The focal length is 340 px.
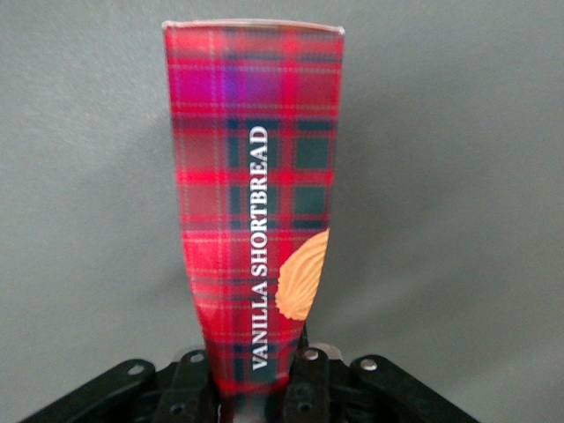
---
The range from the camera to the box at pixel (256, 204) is 9.7 centimetres.
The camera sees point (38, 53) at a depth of 16.7 centimetres.
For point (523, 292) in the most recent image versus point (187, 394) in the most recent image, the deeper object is point (523, 292) in the most recent image.
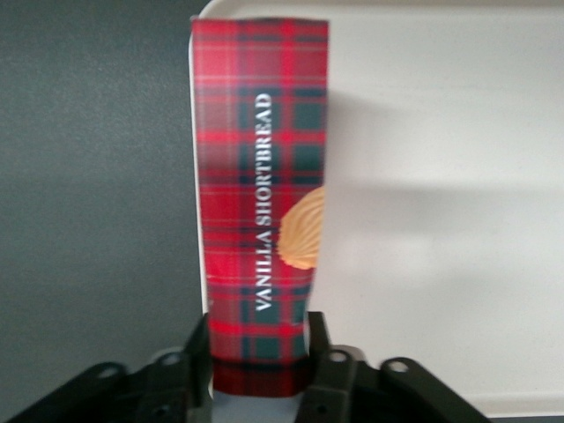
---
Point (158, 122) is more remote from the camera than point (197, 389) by 7.7 centimetres.
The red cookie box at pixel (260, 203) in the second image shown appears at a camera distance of 10.5 centimetres.
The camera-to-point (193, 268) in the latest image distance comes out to 21.5 centimetres.
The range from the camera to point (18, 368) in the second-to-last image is 22.2 centimetres.
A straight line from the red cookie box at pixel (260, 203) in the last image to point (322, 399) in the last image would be 5.7 centimetres long.
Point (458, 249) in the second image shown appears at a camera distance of 22.2 centimetres.
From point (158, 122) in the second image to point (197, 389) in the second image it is 14.6 centimetres.
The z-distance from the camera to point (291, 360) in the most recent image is 11.6 centimetres.
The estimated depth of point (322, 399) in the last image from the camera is 8.7 centimetres.
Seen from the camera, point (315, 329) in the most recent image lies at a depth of 13.7 centimetres.
